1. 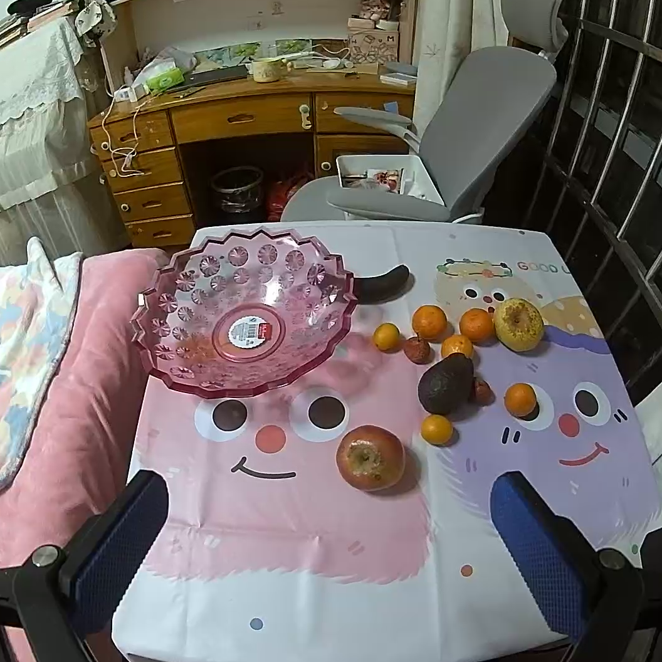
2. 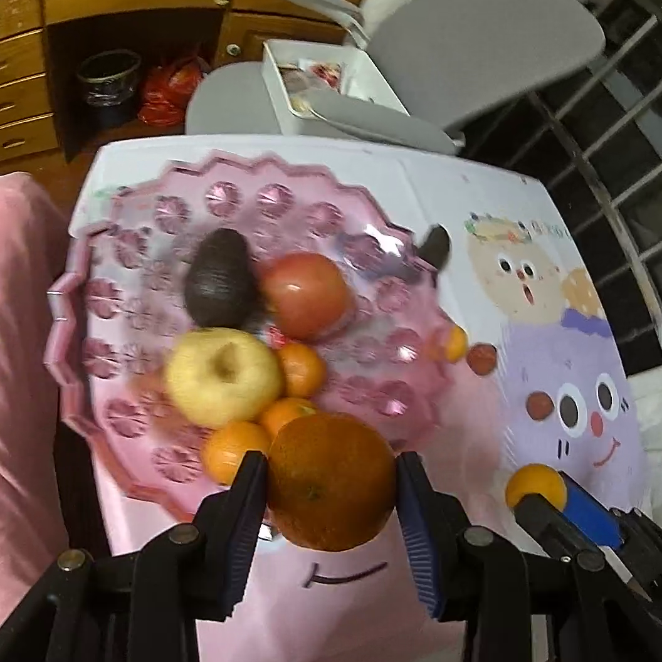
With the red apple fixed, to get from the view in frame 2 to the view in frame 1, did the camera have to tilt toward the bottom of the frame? no
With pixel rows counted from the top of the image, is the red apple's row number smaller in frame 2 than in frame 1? yes
